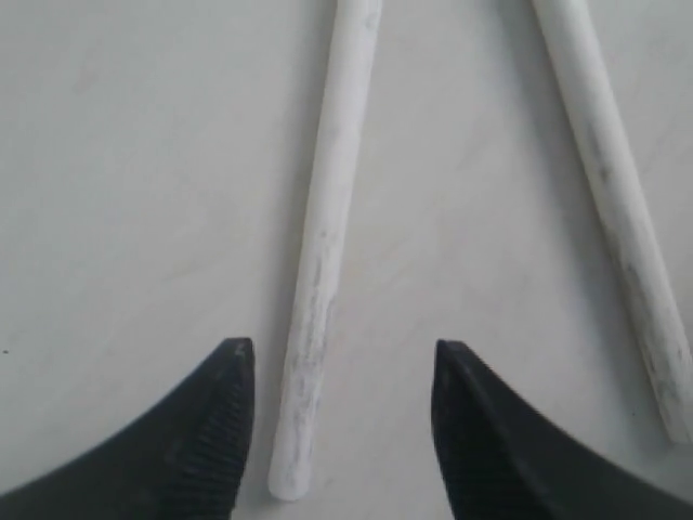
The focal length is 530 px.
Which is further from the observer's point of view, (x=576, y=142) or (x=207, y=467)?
(x=576, y=142)

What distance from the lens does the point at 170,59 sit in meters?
0.170

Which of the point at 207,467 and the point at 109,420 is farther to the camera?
the point at 109,420

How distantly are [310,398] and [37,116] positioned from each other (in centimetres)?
12.5

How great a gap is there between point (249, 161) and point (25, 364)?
10.0 cm

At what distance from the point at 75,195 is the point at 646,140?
192mm

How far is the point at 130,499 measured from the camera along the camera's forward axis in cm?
6.1

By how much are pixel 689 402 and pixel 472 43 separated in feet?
0.495

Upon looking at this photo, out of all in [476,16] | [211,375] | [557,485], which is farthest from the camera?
[476,16]

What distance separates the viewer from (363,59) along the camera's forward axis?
0.567 feet

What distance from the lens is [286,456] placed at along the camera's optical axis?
0.616 ft

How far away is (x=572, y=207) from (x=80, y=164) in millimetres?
164

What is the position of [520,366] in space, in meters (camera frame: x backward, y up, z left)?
(-0.191, -0.047, -0.063)

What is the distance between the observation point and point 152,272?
0.178 m

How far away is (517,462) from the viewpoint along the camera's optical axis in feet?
0.237

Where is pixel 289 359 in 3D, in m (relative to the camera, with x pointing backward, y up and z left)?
(-0.178, -0.041, 0.018)

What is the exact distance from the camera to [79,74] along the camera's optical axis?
16.9 centimetres

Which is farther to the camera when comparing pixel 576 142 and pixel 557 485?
pixel 576 142

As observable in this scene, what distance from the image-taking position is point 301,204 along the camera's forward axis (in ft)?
0.587

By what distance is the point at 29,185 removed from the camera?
172 mm

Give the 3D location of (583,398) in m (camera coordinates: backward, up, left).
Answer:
(-0.195, -0.059, -0.086)

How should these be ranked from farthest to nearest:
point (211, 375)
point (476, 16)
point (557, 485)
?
point (476, 16) > point (211, 375) > point (557, 485)

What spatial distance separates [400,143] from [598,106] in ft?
0.221
